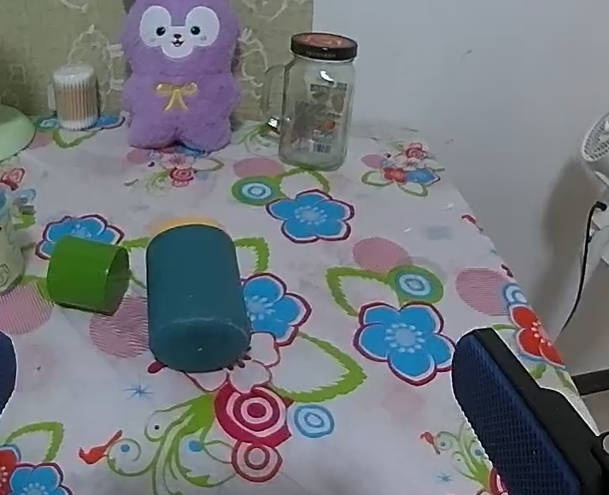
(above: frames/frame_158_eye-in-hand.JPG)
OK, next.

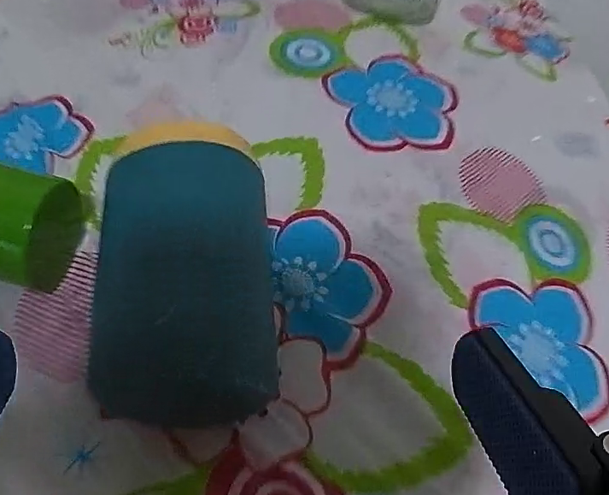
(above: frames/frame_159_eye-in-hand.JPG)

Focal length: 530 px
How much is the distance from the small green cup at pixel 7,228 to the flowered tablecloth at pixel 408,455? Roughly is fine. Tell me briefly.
About 179 millimetres apart.
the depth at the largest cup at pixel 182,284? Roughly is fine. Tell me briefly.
Roughly 166 millimetres.
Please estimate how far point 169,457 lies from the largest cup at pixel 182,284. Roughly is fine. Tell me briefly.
~70 millimetres
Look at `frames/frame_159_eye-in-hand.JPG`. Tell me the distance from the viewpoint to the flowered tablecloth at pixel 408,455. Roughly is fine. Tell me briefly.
190 millimetres or so.
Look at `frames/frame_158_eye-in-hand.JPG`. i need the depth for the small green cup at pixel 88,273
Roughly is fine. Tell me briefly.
Maybe 348 millimetres.
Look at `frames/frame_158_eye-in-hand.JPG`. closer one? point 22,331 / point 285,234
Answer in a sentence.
That's point 22,331.
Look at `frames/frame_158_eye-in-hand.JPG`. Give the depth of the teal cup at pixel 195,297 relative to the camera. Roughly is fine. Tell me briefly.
327 millimetres or so.
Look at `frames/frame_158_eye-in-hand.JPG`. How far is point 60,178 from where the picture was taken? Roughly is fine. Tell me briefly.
522 millimetres from the camera.
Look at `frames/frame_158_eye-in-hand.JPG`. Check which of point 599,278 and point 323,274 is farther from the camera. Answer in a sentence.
Point 599,278 is farther.
